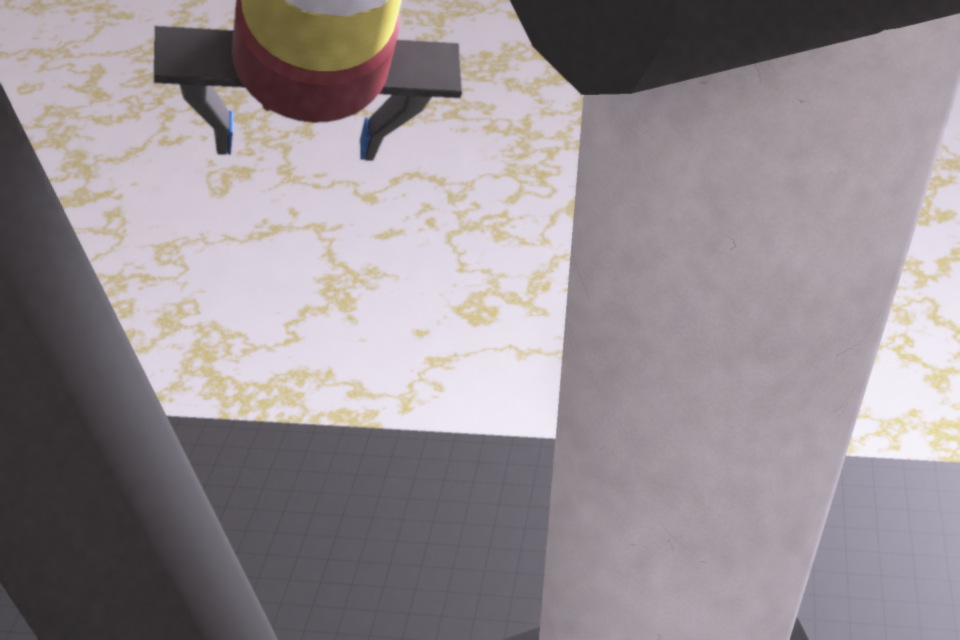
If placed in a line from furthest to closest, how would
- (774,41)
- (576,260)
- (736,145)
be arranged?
(576,260)
(736,145)
(774,41)

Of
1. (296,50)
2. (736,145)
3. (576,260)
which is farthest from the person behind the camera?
(296,50)

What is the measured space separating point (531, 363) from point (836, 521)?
63.65 inches

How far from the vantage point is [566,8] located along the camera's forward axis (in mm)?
215

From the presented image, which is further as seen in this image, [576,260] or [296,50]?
[296,50]

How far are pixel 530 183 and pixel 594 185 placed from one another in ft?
8.294

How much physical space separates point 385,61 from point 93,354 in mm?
289

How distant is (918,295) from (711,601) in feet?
7.237

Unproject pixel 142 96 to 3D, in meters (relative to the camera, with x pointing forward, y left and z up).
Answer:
(3.158, 0.713, 0.472)

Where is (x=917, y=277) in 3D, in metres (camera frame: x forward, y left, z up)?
(2.459, -0.720, 0.070)

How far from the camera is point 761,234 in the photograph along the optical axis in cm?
23.9

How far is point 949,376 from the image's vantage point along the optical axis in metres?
2.246

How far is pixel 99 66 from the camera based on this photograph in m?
3.289

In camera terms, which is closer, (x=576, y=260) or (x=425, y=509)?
(x=576, y=260)

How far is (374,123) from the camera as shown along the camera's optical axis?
652 millimetres

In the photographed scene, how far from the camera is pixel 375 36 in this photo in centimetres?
54.9

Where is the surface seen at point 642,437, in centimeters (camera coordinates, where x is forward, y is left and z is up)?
(28.4, -3.1, -2.2)

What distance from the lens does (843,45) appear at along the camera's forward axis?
0.213 m

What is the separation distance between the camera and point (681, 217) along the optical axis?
0.242 metres

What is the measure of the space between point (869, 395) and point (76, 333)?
79.94 inches

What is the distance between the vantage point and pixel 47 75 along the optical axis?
3267mm

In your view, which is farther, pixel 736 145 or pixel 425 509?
pixel 425 509

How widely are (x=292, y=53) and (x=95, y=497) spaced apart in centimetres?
26.6
